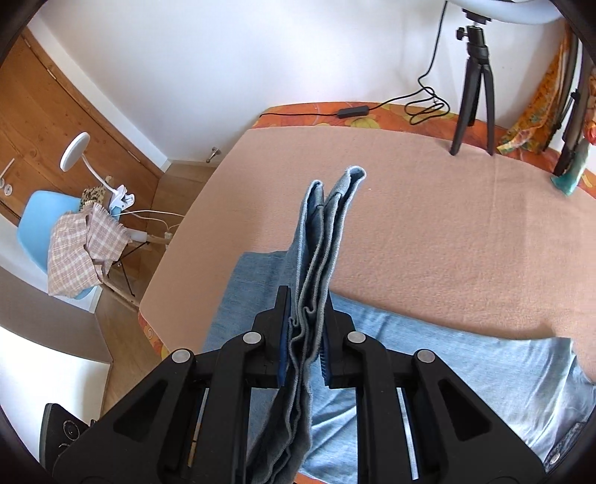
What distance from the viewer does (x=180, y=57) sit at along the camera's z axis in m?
0.473

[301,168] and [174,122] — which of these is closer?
[301,168]

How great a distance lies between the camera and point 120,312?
0.981m

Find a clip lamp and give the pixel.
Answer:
(75, 152)

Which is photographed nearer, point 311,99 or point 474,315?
point 474,315

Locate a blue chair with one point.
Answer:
(40, 223)

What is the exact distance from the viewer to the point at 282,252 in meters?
0.317

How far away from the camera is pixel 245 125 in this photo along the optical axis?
702 mm

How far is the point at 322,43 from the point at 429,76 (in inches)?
8.53

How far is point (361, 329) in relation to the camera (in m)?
0.227

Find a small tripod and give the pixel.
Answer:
[473, 86]

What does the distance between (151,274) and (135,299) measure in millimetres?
357

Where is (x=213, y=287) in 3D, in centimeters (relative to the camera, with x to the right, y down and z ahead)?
(-13.8, 8.6, 34.1)

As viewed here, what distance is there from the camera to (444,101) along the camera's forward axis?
31.8 cm

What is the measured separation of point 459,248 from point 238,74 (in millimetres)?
631

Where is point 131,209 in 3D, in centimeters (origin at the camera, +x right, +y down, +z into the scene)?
(-105.8, -15.1, 114.4)

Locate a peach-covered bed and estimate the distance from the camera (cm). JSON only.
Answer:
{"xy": [428, 231], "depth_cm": 25.4}

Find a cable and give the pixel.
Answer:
[354,111]

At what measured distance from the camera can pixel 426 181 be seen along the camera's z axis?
0.936 feet

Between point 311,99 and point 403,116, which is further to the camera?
point 311,99

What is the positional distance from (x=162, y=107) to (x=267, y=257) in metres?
0.946

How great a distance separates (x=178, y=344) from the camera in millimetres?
314
